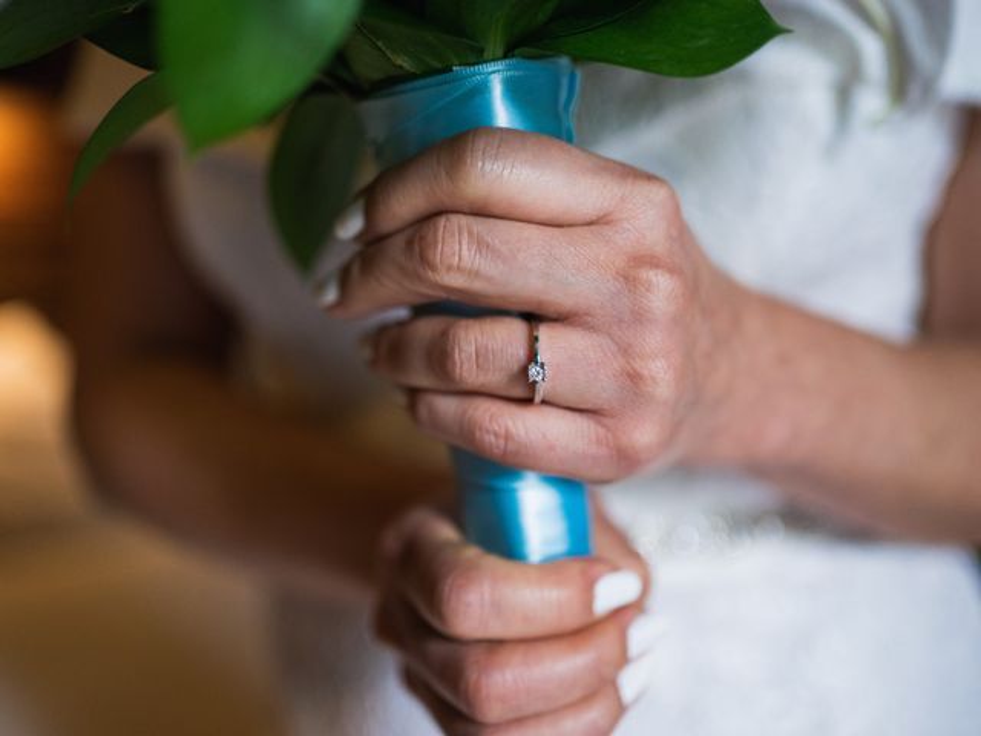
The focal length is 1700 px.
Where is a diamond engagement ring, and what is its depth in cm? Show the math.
Location: (537, 365)
Edges: (534, 319), (540, 402)
Size in pixels = sqrt((540 - 534)^2 + (402 - 319)^2) = 83 px
Real size ≈ 1.7 cm
Distance = focal length * real size / size in pixels = 1700 * 1.7 / 83 = 34.8 cm
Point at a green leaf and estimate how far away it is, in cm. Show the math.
Location: (314, 172)
Edges: (296, 262), (330, 94)
Size in pixels = sqrt((330 - 296)^2 + (262 - 94)^2) = 171 px
Real size ≈ 4.1 cm
Distance = focal length * real size / size in pixels = 1700 * 4.1 / 171 = 40.8 cm
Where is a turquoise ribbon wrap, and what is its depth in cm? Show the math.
Location: (402, 137)
Edges: (466, 68), (526, 560)
Size in pixels = sqrt((526 - 466)^2 + (560 - 68)^2) = 496 px
Real size ≈ 10.8 cm
Distance = focal length * real size / size in pixels = 1700 * 10.8 / 496 = 37.0 cm
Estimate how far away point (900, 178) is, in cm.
47.1
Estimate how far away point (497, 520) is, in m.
0.39
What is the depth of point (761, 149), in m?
0.45
